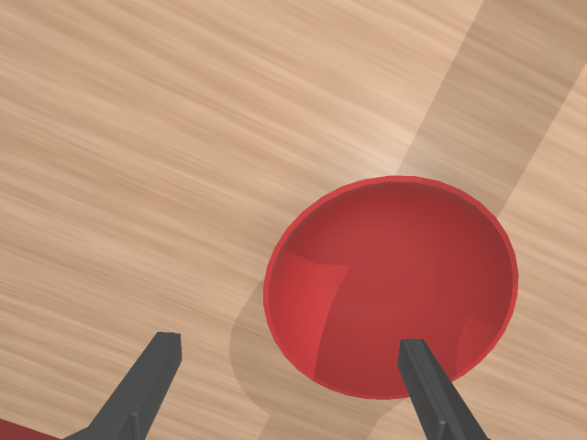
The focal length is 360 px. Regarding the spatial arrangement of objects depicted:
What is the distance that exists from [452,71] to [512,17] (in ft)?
0.132

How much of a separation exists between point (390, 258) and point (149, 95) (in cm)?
18.5

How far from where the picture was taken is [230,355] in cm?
27.6

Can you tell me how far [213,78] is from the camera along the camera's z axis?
21.4 centimetres

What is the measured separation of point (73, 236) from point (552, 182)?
319mm

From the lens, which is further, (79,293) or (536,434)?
(536,434)

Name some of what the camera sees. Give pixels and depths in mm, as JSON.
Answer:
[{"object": "bowl", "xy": [389, 283], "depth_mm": 249}]

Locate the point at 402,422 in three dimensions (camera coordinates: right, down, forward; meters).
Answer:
(0.088, 0.164, 0.292)

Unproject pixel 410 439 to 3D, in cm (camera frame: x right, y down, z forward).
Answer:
(9.7, 18.2, 29.7)

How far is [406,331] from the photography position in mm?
248

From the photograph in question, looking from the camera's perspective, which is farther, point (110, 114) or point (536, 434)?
point (536, 434)

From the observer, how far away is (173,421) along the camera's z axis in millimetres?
298

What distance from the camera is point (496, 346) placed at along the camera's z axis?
0.877ft

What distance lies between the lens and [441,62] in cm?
20.8

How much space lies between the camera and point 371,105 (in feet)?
0.711

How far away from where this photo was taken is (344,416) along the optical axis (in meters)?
0.292

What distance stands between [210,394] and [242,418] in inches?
1.36
